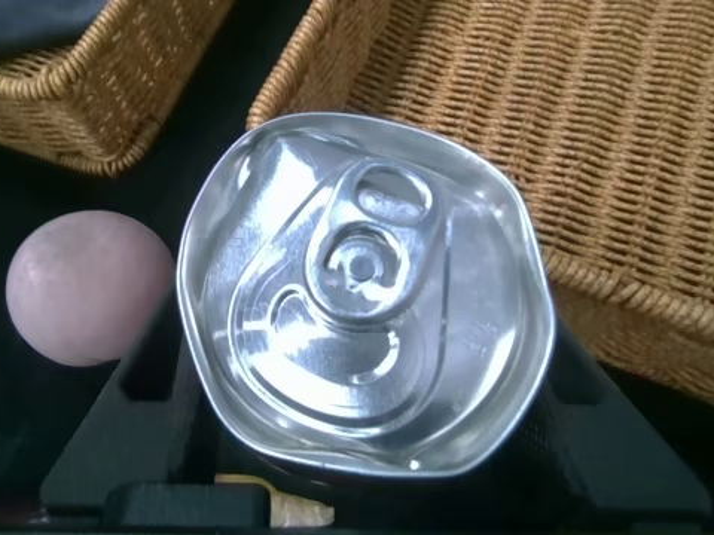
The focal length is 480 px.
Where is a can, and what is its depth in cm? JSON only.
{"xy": [368, 317], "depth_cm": 8.7}
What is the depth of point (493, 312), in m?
0.089
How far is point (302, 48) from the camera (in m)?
0.183
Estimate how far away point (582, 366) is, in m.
0.097
